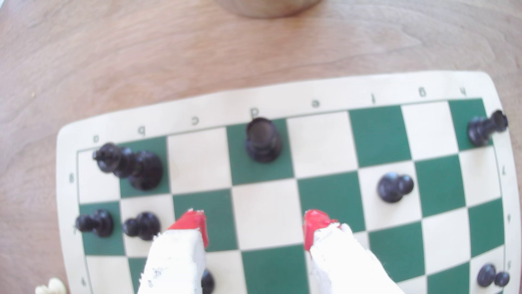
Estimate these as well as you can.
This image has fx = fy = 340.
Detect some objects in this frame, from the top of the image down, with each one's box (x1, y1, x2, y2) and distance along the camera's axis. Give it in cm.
1. green white chessboard: [57, 71, 522, 294]; 19.8 cm
2. black chess pawn: [468, 110, 508, 146]; 18.6 cm
3. black chess pawn: [245, 118, 282, 163]; 17.1 cm
4. black chess pawn: [93, 143, 163, 191]; 18.6 cm
5. black chess pawn: [377, 173, 414, 203]; 18.3 cm
6. black chess pawn: [76, 209, 114, 237]; 18.4 cm
7. black chess pawn: [122, 212, 161, 241]; 18.3 cm
8. black chess pawn: [477, 264, 510, 287]; 16.9 cm

